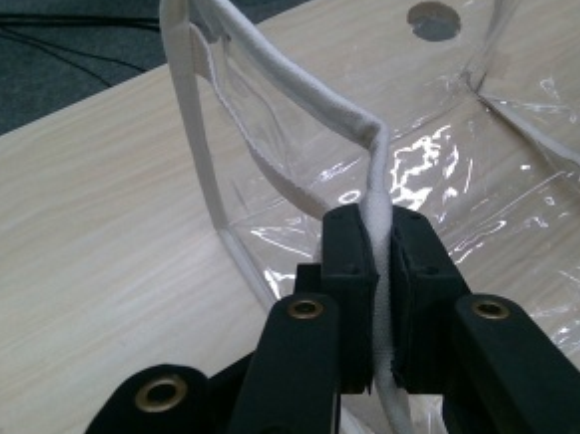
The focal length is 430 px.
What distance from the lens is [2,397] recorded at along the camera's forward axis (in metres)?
0.281

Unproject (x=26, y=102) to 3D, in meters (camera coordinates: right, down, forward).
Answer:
(-0.685, -0.301, 1.201)

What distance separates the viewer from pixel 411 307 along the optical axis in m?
0.078

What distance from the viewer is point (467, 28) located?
1.262 feet

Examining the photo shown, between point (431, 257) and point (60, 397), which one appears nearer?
point (431, 257)

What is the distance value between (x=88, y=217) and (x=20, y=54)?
1205 millimetres

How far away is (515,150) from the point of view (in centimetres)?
32.7

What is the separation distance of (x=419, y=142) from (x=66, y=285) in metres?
0.277

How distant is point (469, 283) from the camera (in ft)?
0.940

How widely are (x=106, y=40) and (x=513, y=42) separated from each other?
1.207 metres

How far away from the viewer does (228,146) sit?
1.141ft

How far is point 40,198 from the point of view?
33.9 cm

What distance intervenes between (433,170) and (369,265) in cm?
26.4

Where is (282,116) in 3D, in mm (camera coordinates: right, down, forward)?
(-6, -82, 355)

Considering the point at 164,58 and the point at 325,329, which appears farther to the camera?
the point at 164,58

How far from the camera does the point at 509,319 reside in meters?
0.067

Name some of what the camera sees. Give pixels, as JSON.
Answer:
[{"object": "white rim binding", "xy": [373, 182]}]

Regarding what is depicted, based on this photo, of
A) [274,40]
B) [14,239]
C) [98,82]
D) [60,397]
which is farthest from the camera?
[98,82]
